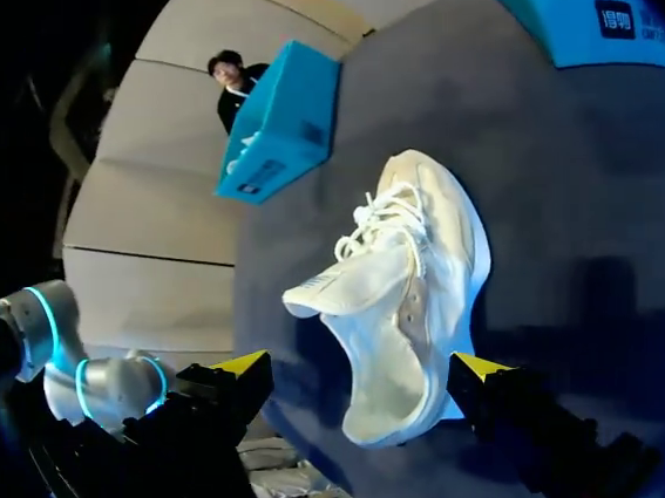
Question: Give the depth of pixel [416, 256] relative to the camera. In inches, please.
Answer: 6.3 in

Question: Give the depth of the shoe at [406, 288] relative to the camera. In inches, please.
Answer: 6.1 in

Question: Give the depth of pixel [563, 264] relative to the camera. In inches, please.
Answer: 5.5 in

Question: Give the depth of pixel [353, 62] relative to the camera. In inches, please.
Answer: 17.7 in

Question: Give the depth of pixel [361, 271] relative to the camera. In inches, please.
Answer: 5.9 in

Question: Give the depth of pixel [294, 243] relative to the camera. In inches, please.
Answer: 20.0 in

